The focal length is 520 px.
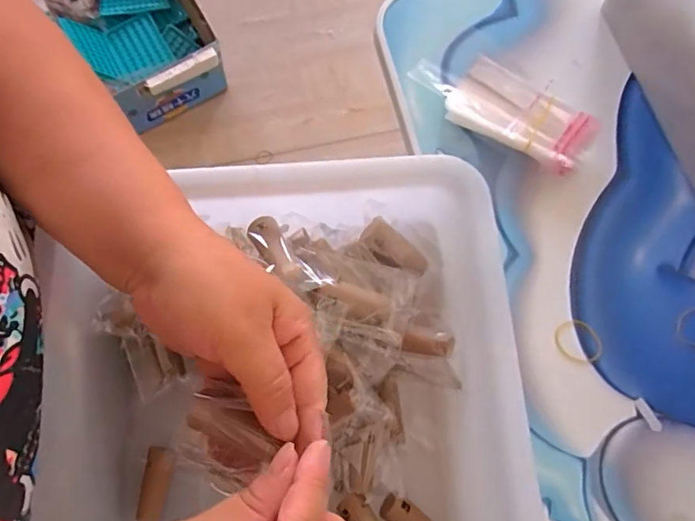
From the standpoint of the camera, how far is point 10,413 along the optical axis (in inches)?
8.89

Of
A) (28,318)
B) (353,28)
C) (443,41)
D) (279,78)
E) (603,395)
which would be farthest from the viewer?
(353,28)

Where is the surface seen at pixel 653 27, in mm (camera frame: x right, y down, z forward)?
(230, -177, 423)

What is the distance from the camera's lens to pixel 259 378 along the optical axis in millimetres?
229

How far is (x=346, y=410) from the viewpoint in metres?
0.34

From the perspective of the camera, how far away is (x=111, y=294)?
0.37m

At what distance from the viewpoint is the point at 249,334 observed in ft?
0.76

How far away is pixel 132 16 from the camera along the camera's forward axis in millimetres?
949

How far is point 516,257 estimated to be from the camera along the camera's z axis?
1.287 feet

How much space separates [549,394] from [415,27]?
0.30m

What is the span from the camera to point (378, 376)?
361 millimetres

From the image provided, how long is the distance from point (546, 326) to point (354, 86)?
76.5 cm

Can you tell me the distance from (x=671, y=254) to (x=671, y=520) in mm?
181

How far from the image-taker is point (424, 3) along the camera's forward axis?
17.83 inches

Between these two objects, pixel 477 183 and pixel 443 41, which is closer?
pixel 477 183

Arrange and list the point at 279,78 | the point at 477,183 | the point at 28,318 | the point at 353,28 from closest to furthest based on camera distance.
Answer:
the point at 28,318, the point at 477,183, the point at 279,78, the point at 353,28

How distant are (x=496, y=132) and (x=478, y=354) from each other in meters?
0.17

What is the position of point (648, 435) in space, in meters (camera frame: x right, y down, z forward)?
(0.198, 0.117, 0.370)

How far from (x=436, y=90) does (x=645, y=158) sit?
169mm

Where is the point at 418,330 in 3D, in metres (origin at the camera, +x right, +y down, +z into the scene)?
(0.045, 0.046, 0.349)

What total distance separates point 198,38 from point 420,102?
0.70 metres

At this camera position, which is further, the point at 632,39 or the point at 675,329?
the point at 632,39
